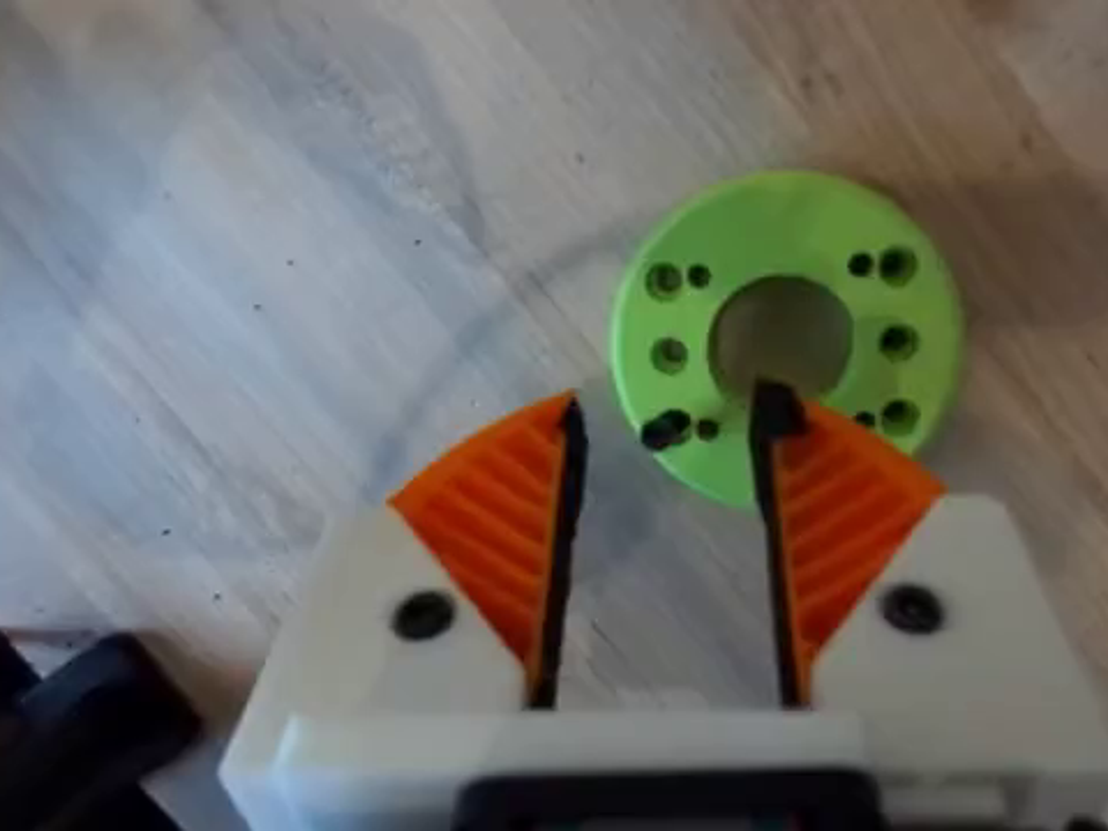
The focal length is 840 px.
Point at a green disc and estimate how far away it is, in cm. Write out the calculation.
Location: (785, 335)
Opposite edges: (616, 383), (949, 273)
Apparent span = sqrt((949 - 616)^2 + (383 - 273)^2) = 351 px
Real span ≈ 9.1 cm
Depth = focal length * real span / apparent span = 840 * 9.1 / 351 = 21.8 cm
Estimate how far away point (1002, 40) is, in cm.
22.8
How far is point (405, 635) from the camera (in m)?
0.142
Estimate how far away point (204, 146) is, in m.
0.250
